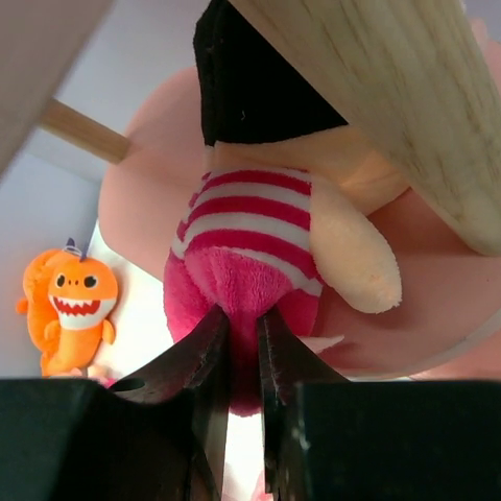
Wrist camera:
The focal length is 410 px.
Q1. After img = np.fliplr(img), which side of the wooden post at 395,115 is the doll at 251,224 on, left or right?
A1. right

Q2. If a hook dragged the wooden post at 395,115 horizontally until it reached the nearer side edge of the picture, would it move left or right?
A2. right

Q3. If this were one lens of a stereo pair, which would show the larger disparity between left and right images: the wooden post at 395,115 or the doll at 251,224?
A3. the wooden post

